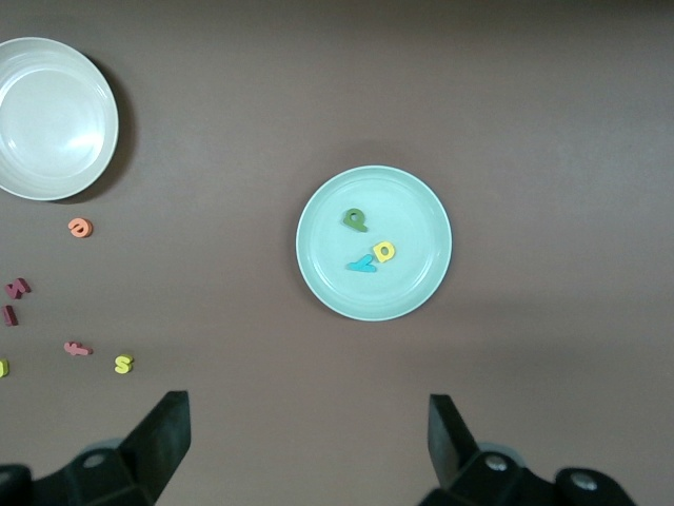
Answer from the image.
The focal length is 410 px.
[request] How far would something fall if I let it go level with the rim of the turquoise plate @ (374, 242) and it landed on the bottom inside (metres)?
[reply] 0.020
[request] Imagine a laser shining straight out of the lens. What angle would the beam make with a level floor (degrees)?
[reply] 84
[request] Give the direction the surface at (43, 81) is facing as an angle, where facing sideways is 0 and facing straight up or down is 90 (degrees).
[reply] 87
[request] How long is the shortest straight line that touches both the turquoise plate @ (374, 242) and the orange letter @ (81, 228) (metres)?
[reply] 0.277
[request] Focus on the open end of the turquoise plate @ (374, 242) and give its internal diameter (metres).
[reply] 0.188
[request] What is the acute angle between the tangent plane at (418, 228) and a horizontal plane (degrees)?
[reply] 6
